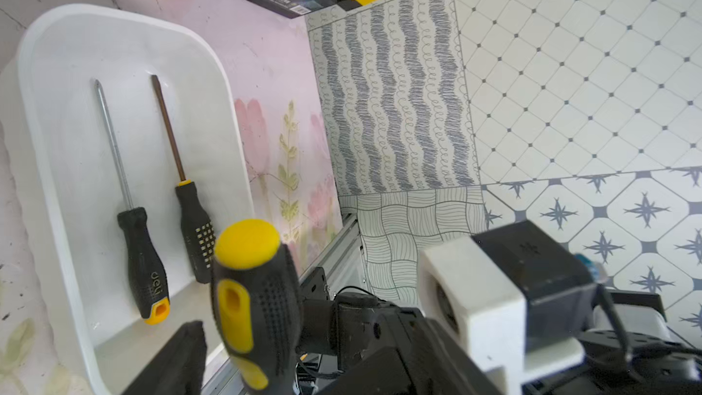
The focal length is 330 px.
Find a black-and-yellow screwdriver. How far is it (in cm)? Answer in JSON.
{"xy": [255, 280], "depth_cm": 8.2}
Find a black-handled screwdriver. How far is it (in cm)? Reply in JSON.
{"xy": [145, 266], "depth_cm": 26.0}
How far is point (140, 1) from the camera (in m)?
0.315
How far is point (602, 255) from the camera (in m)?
0.559
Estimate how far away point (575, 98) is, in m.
0.535
